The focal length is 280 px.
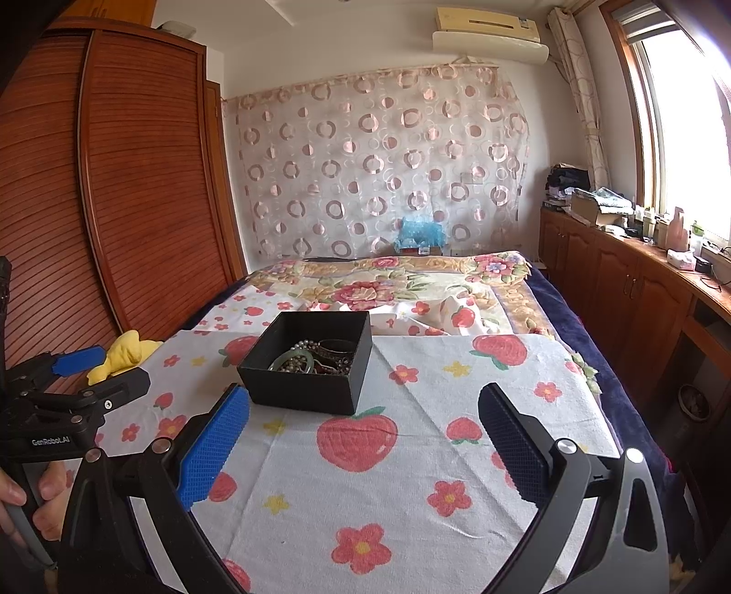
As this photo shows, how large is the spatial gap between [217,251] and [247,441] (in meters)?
1.236

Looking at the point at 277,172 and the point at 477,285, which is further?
the point at 277,172

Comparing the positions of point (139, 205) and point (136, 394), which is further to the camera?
point (139, 205)

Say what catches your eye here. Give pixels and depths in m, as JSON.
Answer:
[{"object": "black open box", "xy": [311, 366], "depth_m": 0.312}, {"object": "yellow plush toy", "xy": [124, 354], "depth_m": 0.494}, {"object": "strawberry-print cloth", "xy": [411, 480], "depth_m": 0.202}]

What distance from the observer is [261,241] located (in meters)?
2.223

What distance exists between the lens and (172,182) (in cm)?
89.1

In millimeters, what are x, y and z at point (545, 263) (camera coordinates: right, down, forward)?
(1371, -340, 1792)

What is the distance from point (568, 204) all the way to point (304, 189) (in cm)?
192.4

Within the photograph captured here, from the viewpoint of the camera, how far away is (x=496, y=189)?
1742mm

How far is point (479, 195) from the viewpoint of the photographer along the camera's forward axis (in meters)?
1.798

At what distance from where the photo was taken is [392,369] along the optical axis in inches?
13.19

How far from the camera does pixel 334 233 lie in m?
2.114

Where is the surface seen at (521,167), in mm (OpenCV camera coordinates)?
(1137, -1025, 1624)

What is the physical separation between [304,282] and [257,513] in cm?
120.5

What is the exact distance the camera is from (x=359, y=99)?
1.607m

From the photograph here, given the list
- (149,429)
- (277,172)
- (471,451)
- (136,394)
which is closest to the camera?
(136,394)

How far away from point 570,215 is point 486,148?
74.6cm

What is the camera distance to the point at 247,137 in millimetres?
1812
